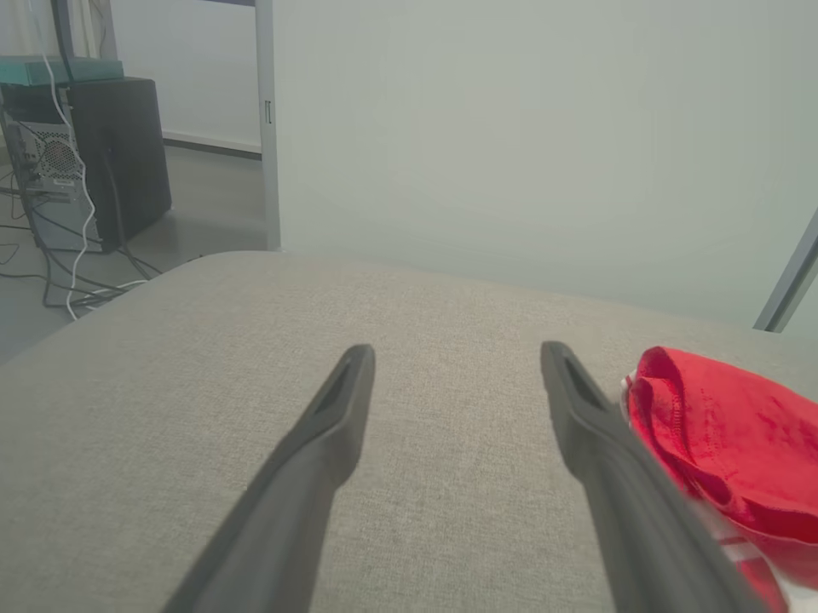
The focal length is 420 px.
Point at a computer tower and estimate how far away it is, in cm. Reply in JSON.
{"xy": [111, 107], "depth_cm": 106.1}
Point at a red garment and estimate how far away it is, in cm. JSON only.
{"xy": [694, 414], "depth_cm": 24.3}
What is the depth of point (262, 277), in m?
0.425
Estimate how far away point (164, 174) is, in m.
1.444
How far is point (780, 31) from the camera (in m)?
0.591
